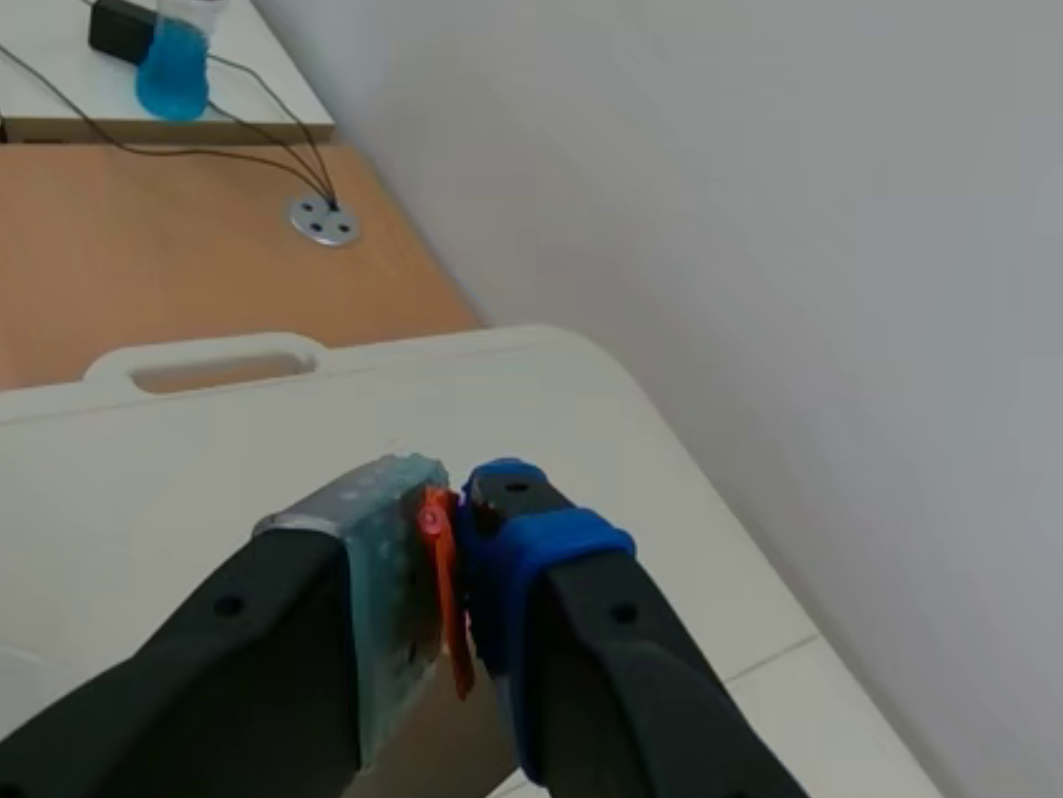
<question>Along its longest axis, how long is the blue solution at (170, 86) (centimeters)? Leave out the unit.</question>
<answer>9.0</answer>
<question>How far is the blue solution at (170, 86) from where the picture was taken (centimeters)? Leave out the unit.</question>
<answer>93.9</answer>
